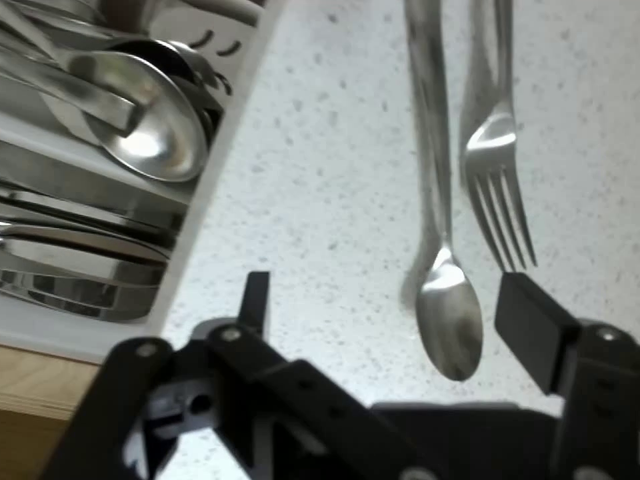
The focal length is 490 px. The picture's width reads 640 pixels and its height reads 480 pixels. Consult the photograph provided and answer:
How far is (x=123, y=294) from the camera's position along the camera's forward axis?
13.62 inches

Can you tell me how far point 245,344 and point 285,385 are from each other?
2.5cm

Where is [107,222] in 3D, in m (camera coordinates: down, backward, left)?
(-0.012, -0.326, 0.145)

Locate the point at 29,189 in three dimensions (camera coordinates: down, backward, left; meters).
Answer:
(-0.032, -0.302, 0.185)

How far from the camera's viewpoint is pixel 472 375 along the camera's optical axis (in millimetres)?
268

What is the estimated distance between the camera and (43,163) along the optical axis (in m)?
0.29

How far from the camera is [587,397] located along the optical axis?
0.302 ft

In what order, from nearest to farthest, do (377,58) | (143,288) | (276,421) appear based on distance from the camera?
1. (276,421)
2. (377,58)
3. (143,288)

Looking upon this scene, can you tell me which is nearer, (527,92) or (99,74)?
(527,92)

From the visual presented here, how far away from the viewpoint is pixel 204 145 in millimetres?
281

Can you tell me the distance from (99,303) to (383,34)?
10.52 inches

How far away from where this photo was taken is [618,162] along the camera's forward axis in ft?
0.82

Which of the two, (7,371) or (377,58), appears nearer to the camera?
(377,58)

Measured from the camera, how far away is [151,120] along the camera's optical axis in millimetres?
287

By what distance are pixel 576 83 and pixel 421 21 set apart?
0.275 ft

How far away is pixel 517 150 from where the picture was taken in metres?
0.23

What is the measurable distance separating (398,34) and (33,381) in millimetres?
276
